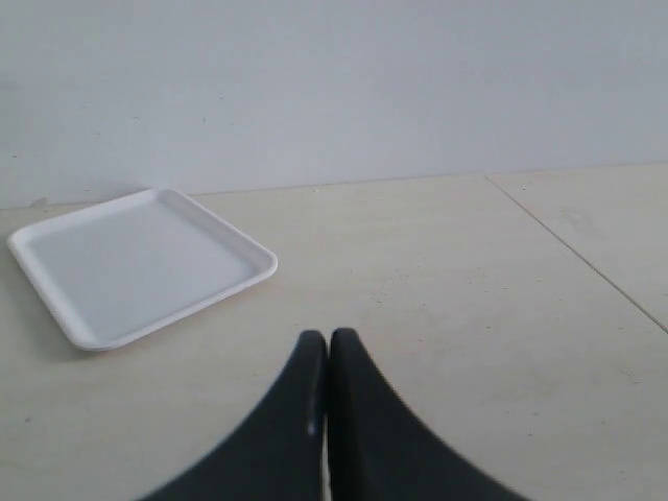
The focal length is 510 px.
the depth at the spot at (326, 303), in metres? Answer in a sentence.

Along the camera's viewing axis, the spot at (326, 303) is 0.472 metres out.

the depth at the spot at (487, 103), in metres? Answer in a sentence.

Along the camera's viewing axis, the spot at (487, 103) is 0.691 metres out.

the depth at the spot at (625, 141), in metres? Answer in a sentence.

Along the camera's viewing axis, the spot at (625, 141) is 0.764 metres out.

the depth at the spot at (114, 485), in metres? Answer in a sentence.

Along the camera's viewing axis, the spot at (114, 485) is 0.312 metres out.

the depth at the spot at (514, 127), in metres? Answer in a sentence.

Along the camera's viewing axis, the spot at (514, 127) is 0.717 metres out.

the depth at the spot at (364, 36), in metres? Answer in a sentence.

Along the camera's viewing axis, the spot at (364, 36) is 0.612 metres out.

